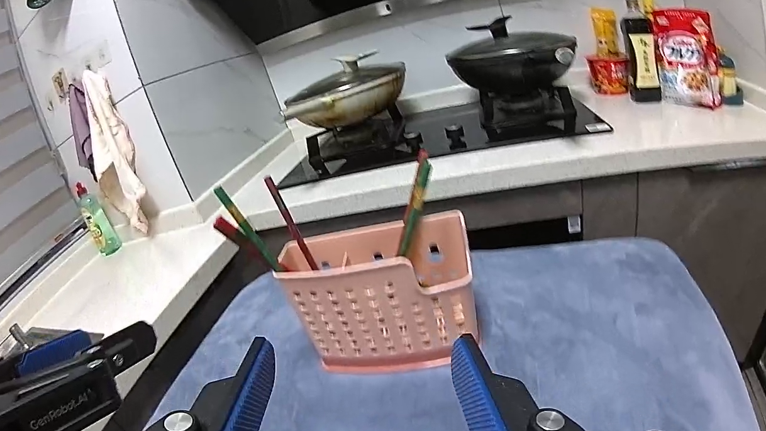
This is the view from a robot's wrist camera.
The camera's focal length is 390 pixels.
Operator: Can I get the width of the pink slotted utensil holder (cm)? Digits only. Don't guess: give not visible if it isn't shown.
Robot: 17.7
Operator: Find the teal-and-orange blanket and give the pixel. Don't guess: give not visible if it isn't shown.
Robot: not visible
